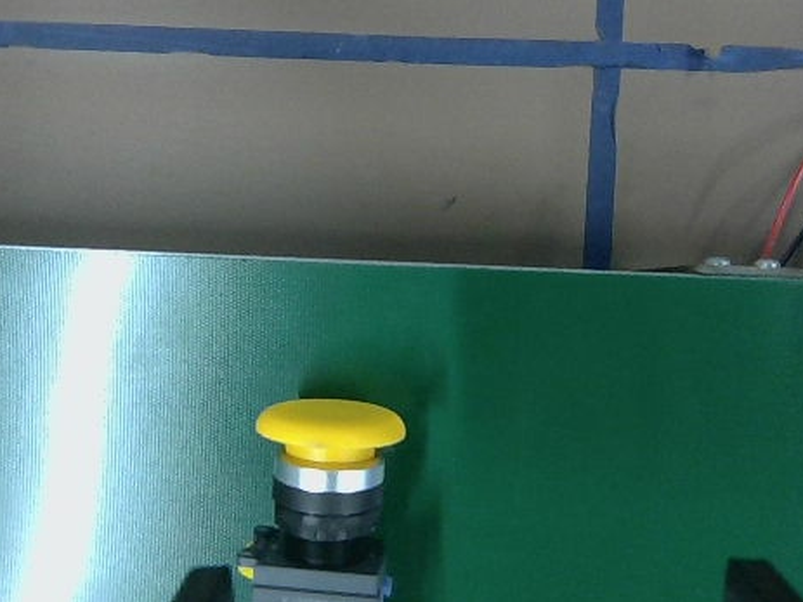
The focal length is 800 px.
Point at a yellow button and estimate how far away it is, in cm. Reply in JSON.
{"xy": [335, 431], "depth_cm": 20.6}
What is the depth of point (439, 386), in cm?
23.0
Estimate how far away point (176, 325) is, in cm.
23.1
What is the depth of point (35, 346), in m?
0.232
